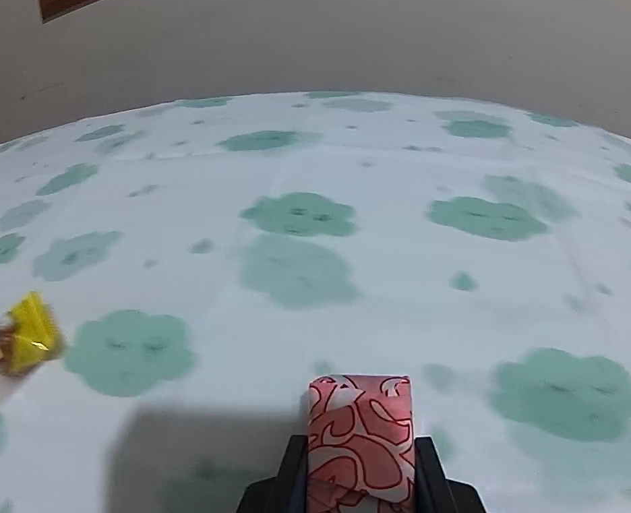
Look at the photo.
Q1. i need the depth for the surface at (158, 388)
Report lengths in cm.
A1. 15.0 cm

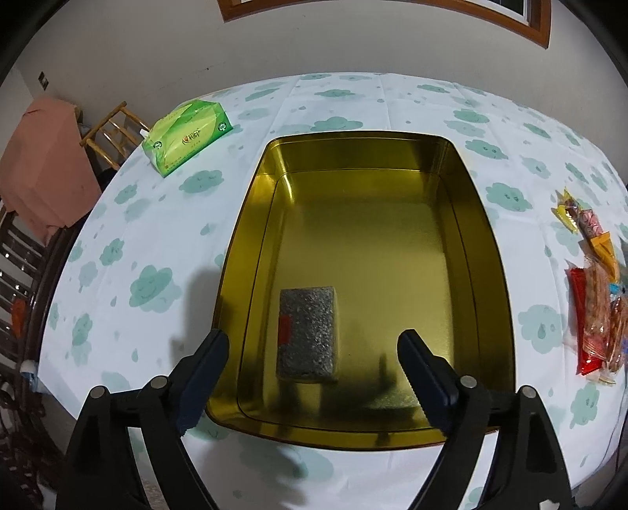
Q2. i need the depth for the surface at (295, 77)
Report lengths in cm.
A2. 41.9 cm

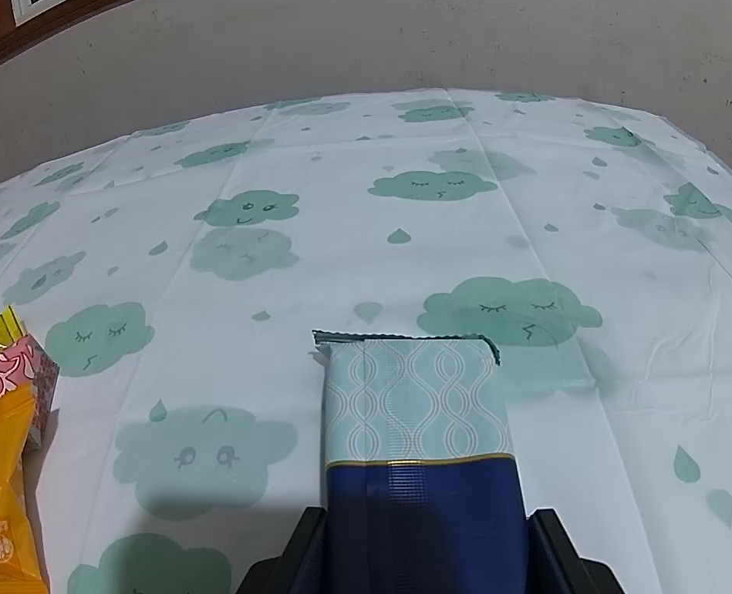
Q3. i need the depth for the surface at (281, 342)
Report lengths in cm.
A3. 18.2 cm

